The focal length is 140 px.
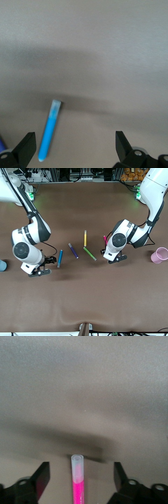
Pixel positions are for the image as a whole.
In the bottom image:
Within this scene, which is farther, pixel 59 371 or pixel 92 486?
pixel 92 486

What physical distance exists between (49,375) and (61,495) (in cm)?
17.1

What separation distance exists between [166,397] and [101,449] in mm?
94

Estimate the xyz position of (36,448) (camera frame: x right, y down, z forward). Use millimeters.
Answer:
(-61, 37, 179)

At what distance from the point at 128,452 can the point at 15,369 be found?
160 millimetres

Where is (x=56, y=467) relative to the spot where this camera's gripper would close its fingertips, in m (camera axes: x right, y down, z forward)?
(-0.035, 0.001, 0.022)

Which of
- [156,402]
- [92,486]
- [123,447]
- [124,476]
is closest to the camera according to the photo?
[124,476]

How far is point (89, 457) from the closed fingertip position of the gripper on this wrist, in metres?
0.021

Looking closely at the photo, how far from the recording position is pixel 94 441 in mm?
166

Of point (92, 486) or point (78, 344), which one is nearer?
point (78, 344)

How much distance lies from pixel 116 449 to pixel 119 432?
2.4cm

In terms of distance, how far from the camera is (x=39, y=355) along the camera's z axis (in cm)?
14.0

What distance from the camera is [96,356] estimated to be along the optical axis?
134 mm

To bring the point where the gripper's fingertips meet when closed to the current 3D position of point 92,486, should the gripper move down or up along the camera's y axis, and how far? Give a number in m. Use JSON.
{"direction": "down", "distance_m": 0.031}

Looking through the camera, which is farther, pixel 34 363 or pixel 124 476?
pixel 34 363

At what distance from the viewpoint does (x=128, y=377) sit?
136 mm

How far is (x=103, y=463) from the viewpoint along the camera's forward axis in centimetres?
17.5

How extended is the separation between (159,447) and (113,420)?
6.6 centimetres

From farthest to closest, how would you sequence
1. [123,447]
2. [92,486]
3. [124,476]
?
[92,486]
[123,447]
[124,476]

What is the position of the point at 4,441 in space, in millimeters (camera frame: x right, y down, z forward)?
(-104, 28, 181)

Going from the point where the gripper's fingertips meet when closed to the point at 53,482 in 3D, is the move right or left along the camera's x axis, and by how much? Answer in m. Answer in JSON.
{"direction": "left", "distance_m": 0.041}

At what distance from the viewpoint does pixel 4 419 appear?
17.0cm

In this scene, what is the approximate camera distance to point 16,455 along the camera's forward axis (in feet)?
0.612

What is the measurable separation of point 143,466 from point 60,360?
159 mm

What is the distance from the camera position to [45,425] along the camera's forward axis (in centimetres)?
16.6

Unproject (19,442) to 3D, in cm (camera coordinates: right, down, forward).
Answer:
(-8.3, 2.9, 17.9)

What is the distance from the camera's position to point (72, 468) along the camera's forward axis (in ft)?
0.581
